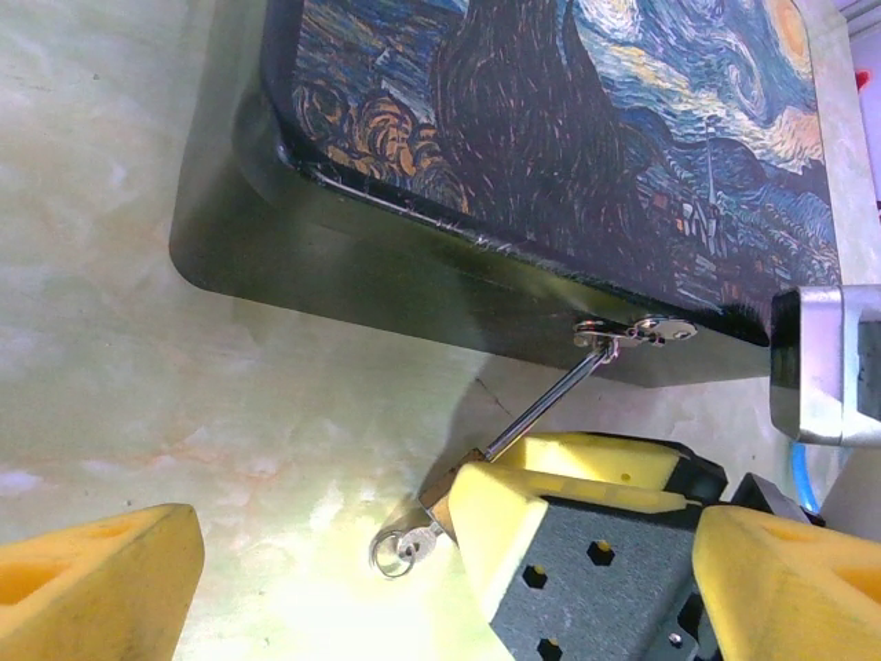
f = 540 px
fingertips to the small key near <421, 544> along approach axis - 2.2 in
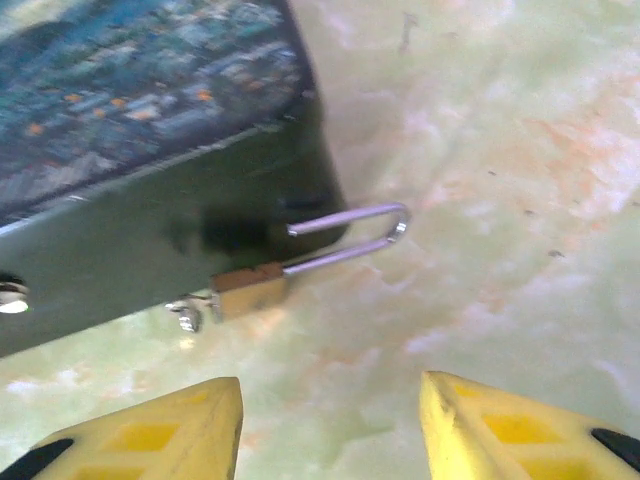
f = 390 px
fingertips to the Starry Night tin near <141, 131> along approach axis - 1.2 in
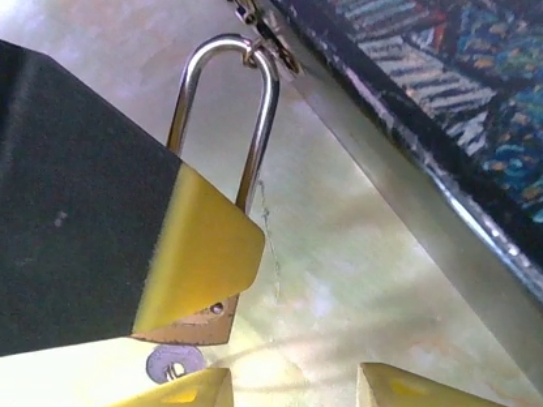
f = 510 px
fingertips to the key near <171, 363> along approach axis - 2.0 in
